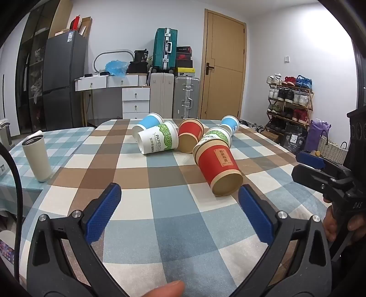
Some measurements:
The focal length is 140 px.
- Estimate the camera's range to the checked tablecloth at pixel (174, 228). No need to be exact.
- 0.16m.
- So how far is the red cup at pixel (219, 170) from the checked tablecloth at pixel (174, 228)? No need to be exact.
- 0.10m.
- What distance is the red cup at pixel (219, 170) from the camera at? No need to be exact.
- 0.20m.
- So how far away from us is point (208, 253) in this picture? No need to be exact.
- 0.12m.
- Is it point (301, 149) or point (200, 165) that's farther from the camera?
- Point (301, 149).
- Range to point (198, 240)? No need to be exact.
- 0.14m.
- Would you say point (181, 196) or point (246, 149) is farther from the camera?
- Point (246, 149).
